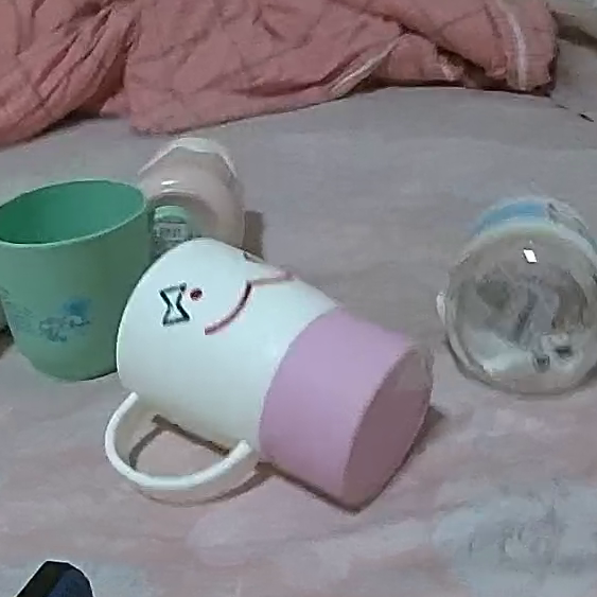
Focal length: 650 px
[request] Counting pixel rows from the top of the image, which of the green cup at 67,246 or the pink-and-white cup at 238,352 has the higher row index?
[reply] the pink-and-white cup
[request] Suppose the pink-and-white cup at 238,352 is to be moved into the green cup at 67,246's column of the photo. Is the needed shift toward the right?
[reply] no
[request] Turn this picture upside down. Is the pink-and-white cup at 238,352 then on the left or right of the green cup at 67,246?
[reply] left
